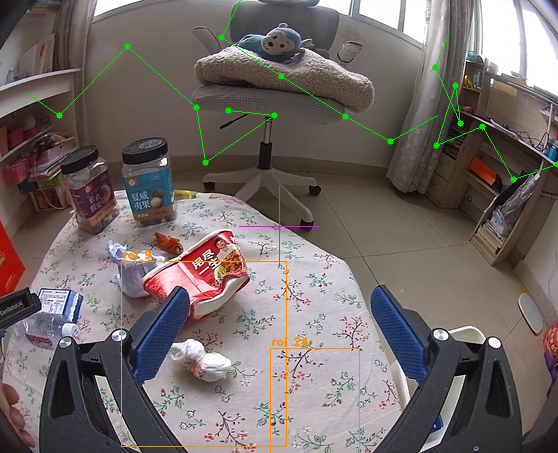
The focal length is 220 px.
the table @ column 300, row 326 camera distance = 278 millimetres.
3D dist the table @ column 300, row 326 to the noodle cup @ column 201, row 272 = 148 millimetres.
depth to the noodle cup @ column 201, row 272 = 276 millimetres.
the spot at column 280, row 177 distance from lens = 975 millimetres.
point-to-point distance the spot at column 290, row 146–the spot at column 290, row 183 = 382 millimetres.
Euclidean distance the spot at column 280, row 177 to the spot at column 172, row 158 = 686 millimetres.
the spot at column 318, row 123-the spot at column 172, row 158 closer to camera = The spot at column 318, row 123.
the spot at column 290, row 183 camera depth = 1033 millimetres.
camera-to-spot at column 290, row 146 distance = 1288 millimetres.
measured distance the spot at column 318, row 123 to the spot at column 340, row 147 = 775 millimetres.
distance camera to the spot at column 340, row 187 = 1267 millimetres.
